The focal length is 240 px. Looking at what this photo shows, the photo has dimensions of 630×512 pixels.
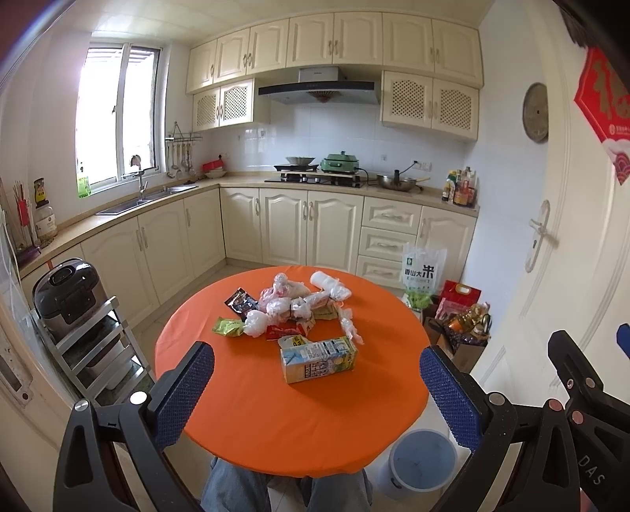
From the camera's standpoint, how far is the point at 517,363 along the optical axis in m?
0.551

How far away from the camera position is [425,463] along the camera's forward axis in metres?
0.719

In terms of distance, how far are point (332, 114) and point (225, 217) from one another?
1.357m

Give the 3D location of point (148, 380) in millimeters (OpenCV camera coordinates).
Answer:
(-716, 446, 808)

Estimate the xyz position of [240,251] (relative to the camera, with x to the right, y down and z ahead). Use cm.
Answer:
(-70.2, -23.0, 222.7)

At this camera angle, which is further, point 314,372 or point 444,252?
point 444,252

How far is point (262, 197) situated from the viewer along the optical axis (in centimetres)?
189.8

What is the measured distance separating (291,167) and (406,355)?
1790 millimetres

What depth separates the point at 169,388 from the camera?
0.074m

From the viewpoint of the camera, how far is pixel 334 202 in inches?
68.26

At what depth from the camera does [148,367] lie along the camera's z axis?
785mm

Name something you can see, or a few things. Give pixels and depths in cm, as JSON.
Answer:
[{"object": "round orange table", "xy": [244, 413], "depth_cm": 31.7}]

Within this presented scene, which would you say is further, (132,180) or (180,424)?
(132,180)

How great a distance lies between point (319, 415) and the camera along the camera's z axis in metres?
0.327

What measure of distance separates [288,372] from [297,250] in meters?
1.712

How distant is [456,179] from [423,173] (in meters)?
0.452

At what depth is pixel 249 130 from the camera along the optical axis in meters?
2.186

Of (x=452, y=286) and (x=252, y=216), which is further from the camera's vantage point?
(x=252, y=216)
